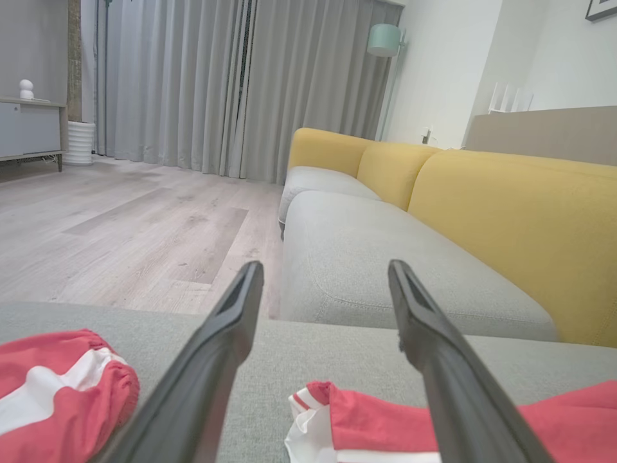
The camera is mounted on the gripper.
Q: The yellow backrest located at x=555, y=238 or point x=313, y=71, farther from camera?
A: Point x=313, y=71
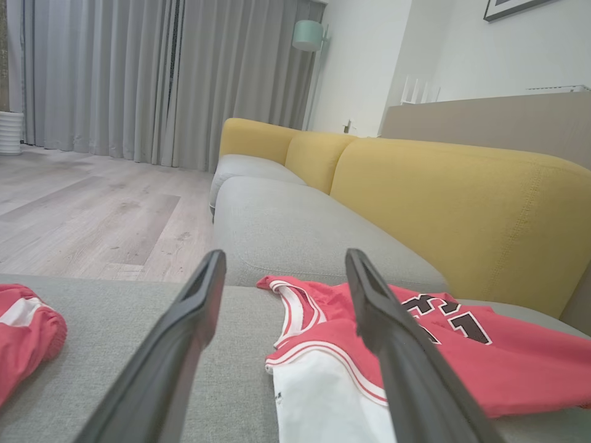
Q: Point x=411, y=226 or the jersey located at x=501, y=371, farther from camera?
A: Point x=411, y=226
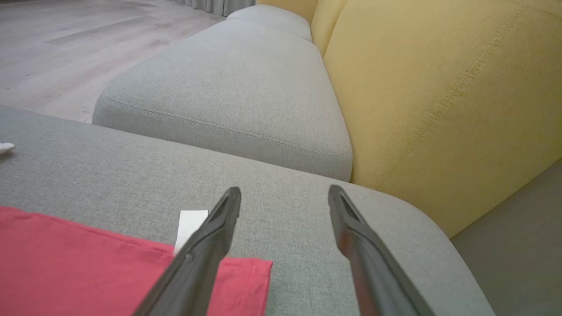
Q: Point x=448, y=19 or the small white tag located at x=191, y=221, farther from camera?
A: Point x=448, y=19
